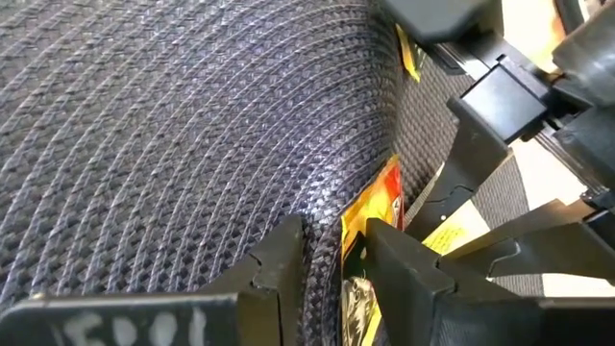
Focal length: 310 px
Query: Of point 406,331 and point 518,236, which sits deeper in the scene?
Result: point 518,236
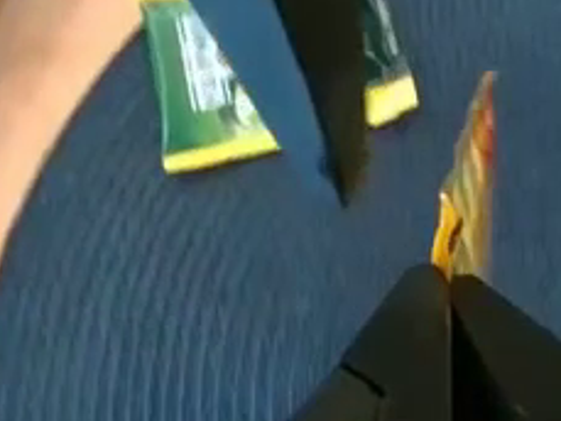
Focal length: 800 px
Query: Of point 432,157 and point 361,353, which sits deeper in the scene?
Result: point 432,157
